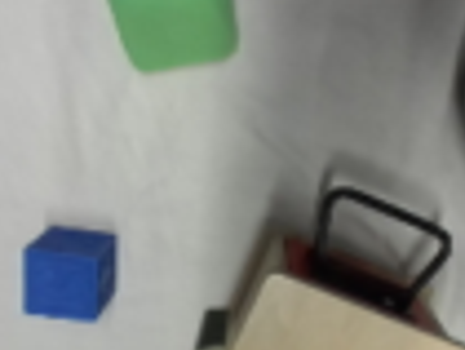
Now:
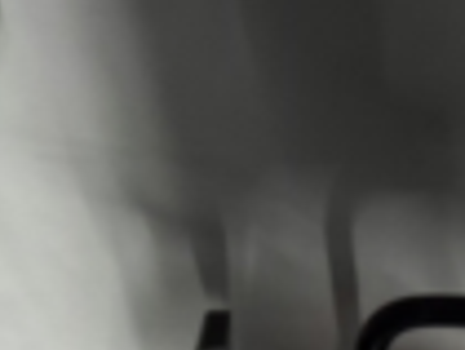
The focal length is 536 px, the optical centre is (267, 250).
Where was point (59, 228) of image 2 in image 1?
[220, 132]
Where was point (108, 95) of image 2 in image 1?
[260, 89]
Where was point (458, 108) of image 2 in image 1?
[380, 133]
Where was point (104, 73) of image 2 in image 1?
[261, 81]
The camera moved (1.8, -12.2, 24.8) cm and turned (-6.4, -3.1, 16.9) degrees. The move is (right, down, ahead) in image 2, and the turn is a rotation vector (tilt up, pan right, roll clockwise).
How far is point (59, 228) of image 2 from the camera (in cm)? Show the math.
Match in image 1: (220, 132)
Lens distortion: small
Without the rotation = (220, 132) rotated by (6.4, 3.1, -16.9) degrees = (206, 84)
Parallax in x = 206 - 59 = 147 px
Pixels from centre = 206 - 267 = -61 px
Depth = (focal length · move right - pixels from centre · move ahead) / parallax = (536 · 1.8 - (-61) · 24.8) / 147 = (964.8 - (-1512.8)) / 147 = 2477.6 / 147 = 16.9 cm
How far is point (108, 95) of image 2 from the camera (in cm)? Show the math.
Match in image 1: (260, 89)
Lens distortion: small
Without the rotation = (260, 89) rotated by (6.4, 3.1, -16.9) degrees = (232, 28)
Parallax in x = 232 - 108 = 124 px
Pixels from centre = 232 - 267 = -35 px
Depth = (focal length · move right - pixels from centre · move ahead) / parallax = (536 · 1.8 - (-35) · 24.8) / 124 = (964.8 - (-868)) / 124 = 1832.8 / 124 = 14.8 cm
